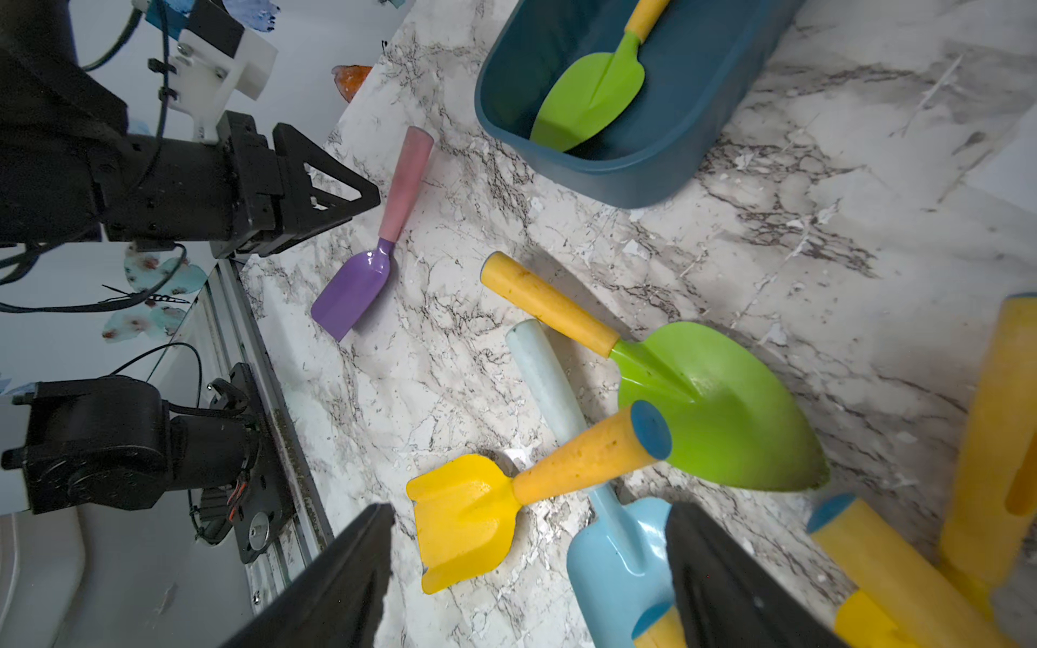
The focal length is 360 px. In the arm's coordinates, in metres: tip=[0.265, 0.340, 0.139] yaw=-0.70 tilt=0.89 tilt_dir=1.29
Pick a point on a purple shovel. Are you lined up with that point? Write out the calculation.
Purple shovel: at (358, 282)
Spot straight below the gripper: (630, 488)
Gap right in the picture ≈ -0.238 m
Gap up in the picture ≈ 0.163 m
Picture right, in the arm's axes = (cos(yaw), sin(yaw)) = (cos(-0.70), sin(-0.70)) = (0.765, -0.644)
Picture up, in the arm's axes = (-sin(yaw), cos(yaw)) = (0.644, 0.765)
Move = gap right × picture right + gap up × picture up = -0.238 × (0.765, -0.644) + 0.163 × (0.644, 0.765) = (-0.077, 0.278) m
Target = tip + move = (0.265, 0.340) + (-0.077, 0.278) = (0.188, 0.618) m
Length of the move = √((-0.077)² + 0.278²) = 0.288 m
Lined up (within 0.02 m)? 0.288 ≥ 0.02, so no
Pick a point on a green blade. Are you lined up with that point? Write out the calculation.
Green blade: at (592, 93)
Spot straight below the gripper: (630, 488)
Gap right in the picture ≈ 0.001 m
Gap up in the picture ≈ 0.257 m
Picture right, in the arm's axes = (cos(yaw), sin(yaw)) = (cos(-0.70), sin(-0.70)) = (0.765, -0.644)
Picture up, in the arm's axes = (-sin(yaw), cos(yaw)) = (0.644, 0.765)
Move = gap right × picture right + gap up × picture up = 0.001 × (0.765, -0.644) + 0.257 × (0.644, 0.765) = (0.166, 0.196) m
Target = tip + move = (0.265, 0.340) + (0.166, 0.196) = (0.431, 0.536) m
Length of the move = √(0.166² + 0.196²) = 0.257 m
Lined up (within 0.02 m)? 0.257 ≥ 0.02, so no
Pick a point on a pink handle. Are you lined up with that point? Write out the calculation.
Pink handle: at (416, 152)
Spot straight below the gripper: (630, 488)
Gap right in the picture ≈ -0.161 m
Gap up in the picture ≈ 0.263 m
Picture right, in the arm's axes = (cos(yaw), sin(yaw)) = (cos(-0.70), sin(-0.70)) = (0.765, -0.644)
Picture up, in the arm's axes = (-sin(yaw), cos(yaw)) = (0.644, 0.765)
Move = gap right × picture right + gap up × picture up = -0.161 × (0.765, -0.644) + 0.263 × (0.644, 0.765) = (0.046, 0.305) m
Target = tip + move = (0.265, 0.340) + (0.046, 0.305) = (0.311, 0.645) m
Length of the move = √(0.046² + 0.305²) = 0.308 m
Lined up (within 0.02 m)? 0.308 ≥ 0.02, so no
